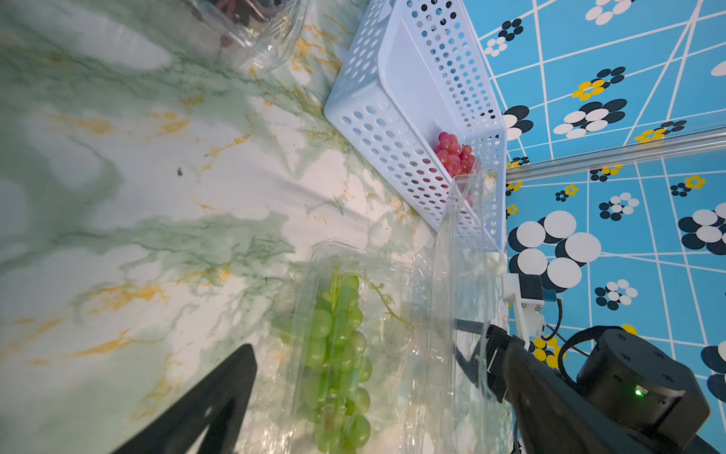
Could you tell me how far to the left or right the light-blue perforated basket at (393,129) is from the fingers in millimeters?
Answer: 17 mm right.
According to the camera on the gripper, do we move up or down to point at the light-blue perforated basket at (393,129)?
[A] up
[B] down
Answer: [A]
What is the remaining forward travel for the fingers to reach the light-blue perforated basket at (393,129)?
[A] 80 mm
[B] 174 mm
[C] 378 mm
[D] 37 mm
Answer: [B]
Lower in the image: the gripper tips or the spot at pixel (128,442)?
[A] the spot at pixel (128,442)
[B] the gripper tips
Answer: [A]
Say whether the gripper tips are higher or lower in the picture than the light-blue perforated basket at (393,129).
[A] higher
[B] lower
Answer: [B]
